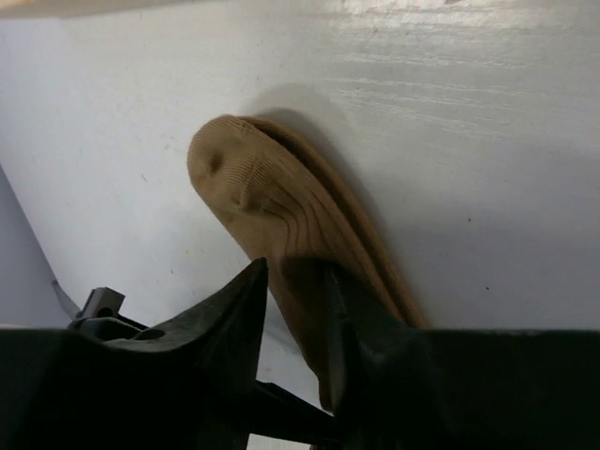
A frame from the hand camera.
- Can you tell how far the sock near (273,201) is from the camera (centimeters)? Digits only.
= 13.8
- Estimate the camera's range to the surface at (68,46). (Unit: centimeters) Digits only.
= 23.3
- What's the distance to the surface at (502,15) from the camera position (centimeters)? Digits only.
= 8.0
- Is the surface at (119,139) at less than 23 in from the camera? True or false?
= True
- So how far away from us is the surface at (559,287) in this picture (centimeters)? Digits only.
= 9.6
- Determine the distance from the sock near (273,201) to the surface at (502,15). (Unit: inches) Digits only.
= 3.5
